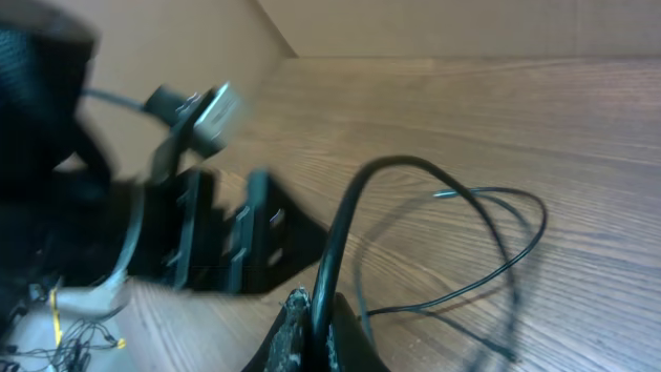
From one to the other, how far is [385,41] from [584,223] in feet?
1.605

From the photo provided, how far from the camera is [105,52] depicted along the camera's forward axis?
2.350 ft

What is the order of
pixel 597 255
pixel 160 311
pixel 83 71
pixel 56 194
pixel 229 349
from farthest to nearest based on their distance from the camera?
1. pixel 160 311
2. pixel 229 349
3. pixel 597 255
4. pixel 56 194
5. pixel 83 71

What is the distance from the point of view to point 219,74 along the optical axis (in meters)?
0.894

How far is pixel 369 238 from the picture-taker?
1.732ft

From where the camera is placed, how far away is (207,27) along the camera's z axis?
0.841 meters

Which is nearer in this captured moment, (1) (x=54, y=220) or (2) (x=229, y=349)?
(1) (x=54, y=220)

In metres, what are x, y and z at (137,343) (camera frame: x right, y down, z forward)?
(-0.403, 0.328, 0.702)

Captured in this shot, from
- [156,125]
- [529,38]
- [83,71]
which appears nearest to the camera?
[83,71]

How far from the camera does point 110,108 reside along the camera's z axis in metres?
0.745

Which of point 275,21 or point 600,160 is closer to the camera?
point 600,160

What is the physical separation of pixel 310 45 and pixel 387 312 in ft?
2.217

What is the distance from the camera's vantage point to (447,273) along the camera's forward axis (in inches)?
17.25

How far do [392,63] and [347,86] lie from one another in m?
0.109

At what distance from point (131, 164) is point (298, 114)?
41.6cm

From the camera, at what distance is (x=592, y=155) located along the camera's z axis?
418mm

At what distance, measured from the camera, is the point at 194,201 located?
0.583 ft

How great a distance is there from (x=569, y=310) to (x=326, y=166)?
0.435 m

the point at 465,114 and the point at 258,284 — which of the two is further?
the point at 465,114

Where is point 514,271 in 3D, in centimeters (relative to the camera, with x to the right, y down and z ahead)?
(21.5, 10.0, 39.9)

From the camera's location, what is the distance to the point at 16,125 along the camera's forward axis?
122 millimetres

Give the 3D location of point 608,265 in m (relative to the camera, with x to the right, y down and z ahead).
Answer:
(0.289, 0.082, 0.356)

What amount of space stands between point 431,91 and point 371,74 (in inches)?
6.64
